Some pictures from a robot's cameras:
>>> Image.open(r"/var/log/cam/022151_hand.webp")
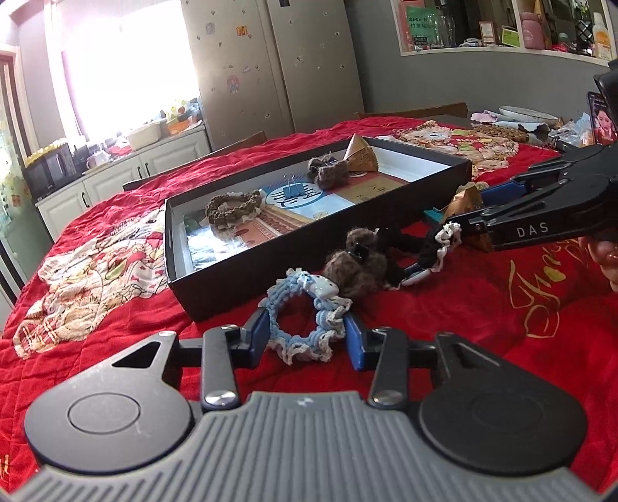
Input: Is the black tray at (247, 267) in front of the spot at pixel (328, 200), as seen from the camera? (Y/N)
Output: Y
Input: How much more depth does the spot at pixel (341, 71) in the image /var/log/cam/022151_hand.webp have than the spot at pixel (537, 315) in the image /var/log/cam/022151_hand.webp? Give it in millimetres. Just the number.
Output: 1303
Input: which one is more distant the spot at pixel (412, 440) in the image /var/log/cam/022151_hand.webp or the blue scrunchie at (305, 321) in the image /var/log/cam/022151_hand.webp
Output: blue scrunchie at (305, 321) in the image /var/log/cam/022151_hand.webp
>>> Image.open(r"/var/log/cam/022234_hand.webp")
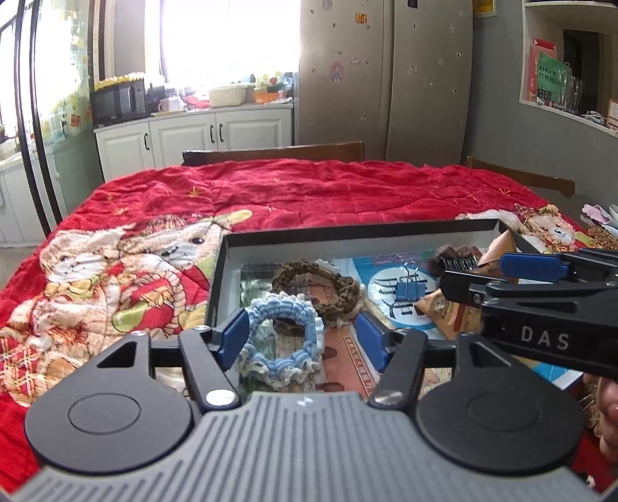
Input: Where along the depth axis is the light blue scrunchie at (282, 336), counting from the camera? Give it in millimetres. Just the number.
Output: 199
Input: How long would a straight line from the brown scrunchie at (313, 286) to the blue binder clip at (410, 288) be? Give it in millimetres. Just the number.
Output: 87
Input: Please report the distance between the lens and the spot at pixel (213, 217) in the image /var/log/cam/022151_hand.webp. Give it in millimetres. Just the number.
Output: 319
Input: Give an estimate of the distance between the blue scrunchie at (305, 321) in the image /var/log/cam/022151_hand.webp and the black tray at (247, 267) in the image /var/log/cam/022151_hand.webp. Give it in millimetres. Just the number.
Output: 57
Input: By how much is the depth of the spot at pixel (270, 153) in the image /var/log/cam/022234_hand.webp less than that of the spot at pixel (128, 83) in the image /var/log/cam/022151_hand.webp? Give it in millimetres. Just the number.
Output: 949
